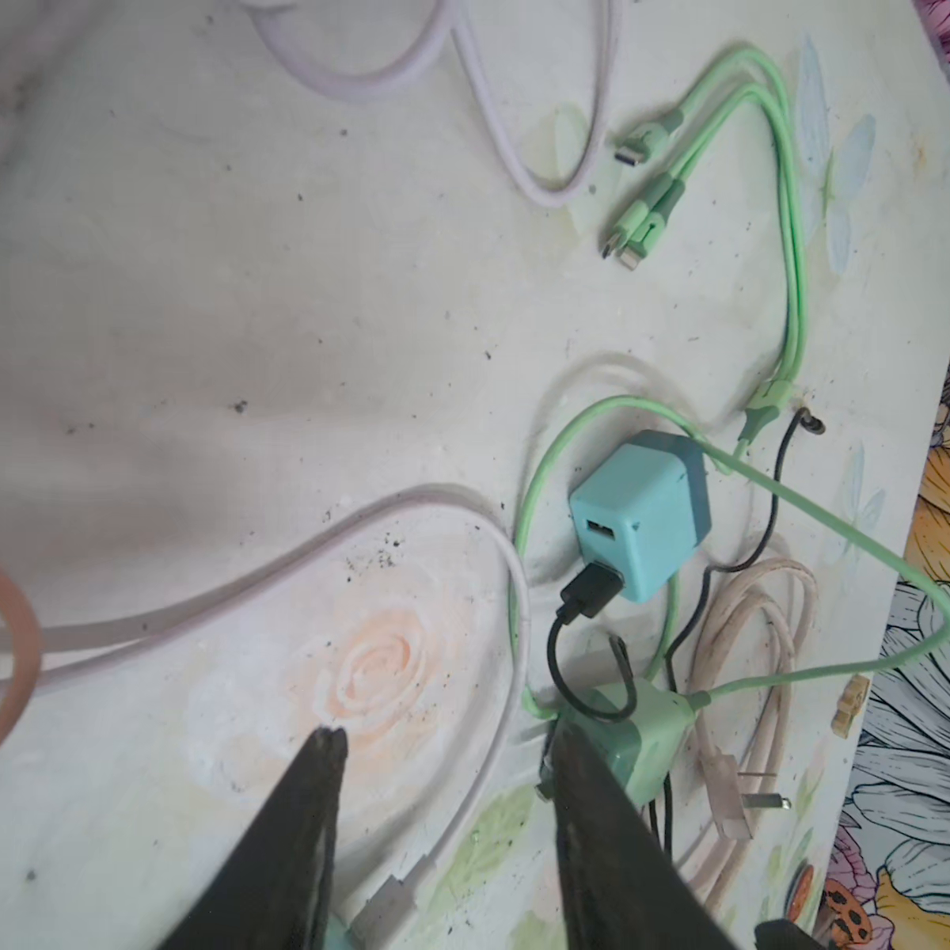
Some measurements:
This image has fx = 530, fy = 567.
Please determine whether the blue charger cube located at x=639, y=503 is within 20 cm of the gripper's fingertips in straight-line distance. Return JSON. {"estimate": true}
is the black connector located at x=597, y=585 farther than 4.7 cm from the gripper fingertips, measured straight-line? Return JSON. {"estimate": true}
